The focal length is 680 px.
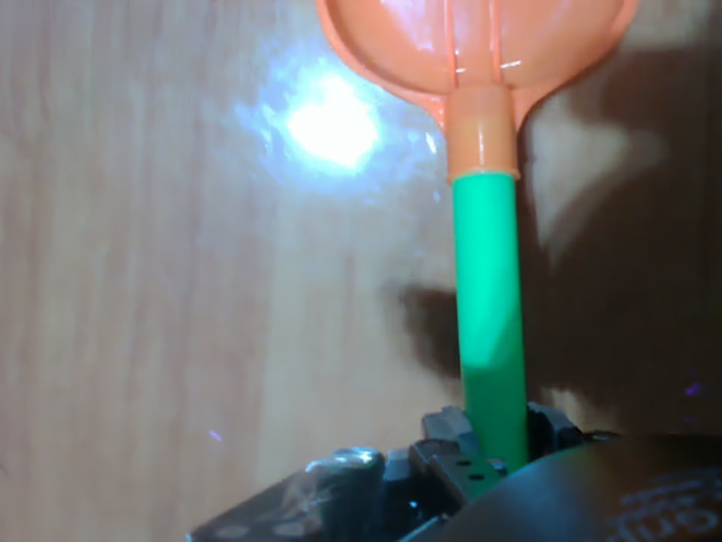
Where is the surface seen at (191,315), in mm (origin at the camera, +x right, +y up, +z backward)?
(-74, -19, -299)

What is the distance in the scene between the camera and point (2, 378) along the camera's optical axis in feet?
1.040

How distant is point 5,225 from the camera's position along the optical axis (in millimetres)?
301

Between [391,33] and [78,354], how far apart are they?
0.660 ft

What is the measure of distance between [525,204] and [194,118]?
0.139 meters

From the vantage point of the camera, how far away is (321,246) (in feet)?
0.940

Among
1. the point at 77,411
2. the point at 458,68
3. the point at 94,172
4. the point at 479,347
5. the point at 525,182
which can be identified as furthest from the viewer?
the point at 77,411

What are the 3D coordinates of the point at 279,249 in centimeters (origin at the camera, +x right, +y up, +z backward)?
(-3.5, 0.9, -28.9)

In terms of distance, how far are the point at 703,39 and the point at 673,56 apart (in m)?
0.012

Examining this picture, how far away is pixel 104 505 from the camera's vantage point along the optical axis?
1.062 feet

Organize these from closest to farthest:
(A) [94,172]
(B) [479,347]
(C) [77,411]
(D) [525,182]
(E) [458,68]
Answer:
1. (B) [479,347]
2. (E) [458,68]
3. (D) [525,182]
4. (A) [94,172]
5. (C) [77,411]

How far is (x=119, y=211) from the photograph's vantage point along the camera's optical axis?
11.56 inches

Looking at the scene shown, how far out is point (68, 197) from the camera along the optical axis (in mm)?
295

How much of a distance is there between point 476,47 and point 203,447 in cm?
21.1

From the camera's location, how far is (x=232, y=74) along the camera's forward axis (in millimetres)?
276

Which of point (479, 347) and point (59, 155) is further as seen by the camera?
point (59, 155)

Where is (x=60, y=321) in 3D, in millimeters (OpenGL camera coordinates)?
(-134, -22, -308)

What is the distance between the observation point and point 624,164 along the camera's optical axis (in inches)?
10.45

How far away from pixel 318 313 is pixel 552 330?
9.9 cm

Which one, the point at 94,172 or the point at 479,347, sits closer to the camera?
the point at 479,347

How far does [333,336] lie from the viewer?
0.294m

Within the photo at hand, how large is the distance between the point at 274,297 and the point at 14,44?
0.148m

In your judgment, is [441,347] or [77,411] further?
[77,411]
